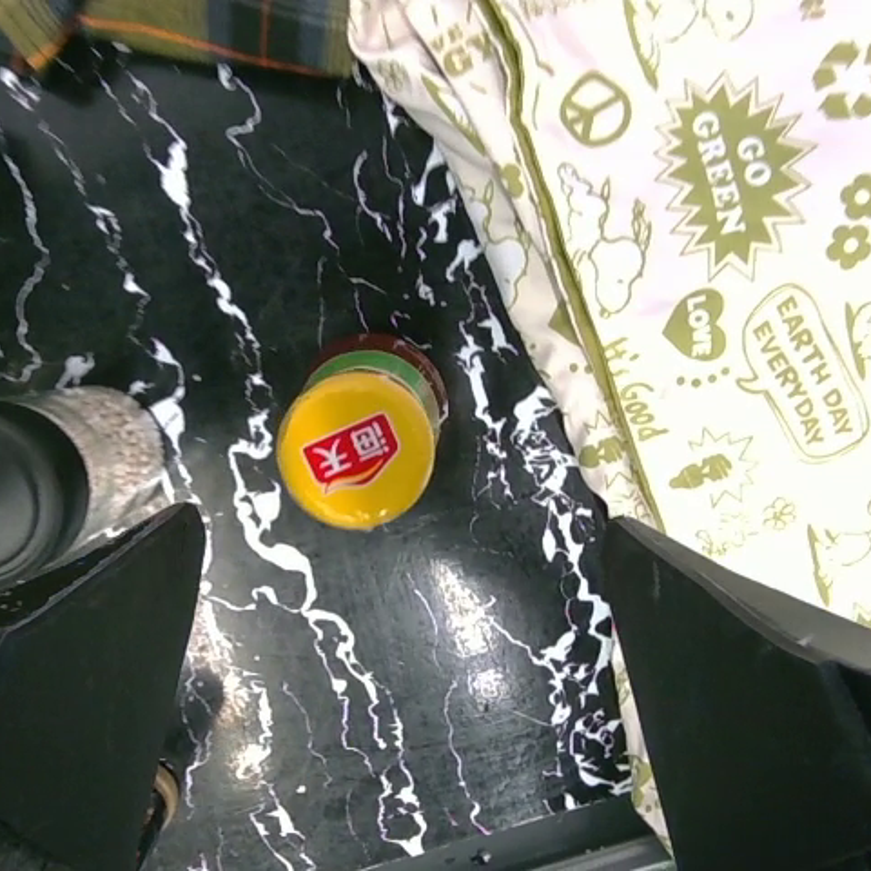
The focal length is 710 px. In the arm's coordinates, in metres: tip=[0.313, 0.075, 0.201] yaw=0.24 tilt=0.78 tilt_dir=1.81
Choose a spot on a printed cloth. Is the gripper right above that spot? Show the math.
Printed cloth: at (726, 222)
Going straight down, the gripper lands at: (396, 532)
Gap right in the image ≈ 0.132 m
Gap up in the image ≈ 0.095 m
Image right, in the arm's axes = (cos(yaw), sin(yaw)) = (cos(0.24), sin(0.24)) = (0.971, 0.238)
Image up, in the arm's axes = (-sin(yaw), cos(yaw)) = (-0.238, 0.971)
Move = gap right × image right + gap up × image up = 0.132 × (0.971, 0.238) + 0.095 × (-0.238, 0.971) = (0.106, 0.124) m
New position = tip + move = (0.313, 0.075) + (0.106, 0.124) = (0.419, 0.199) m
Distance to move = √(0.106² + 0.124²) = 0.163 m
Lined up (within 0.02 m)? 0.163 ≥ 0.02, so no
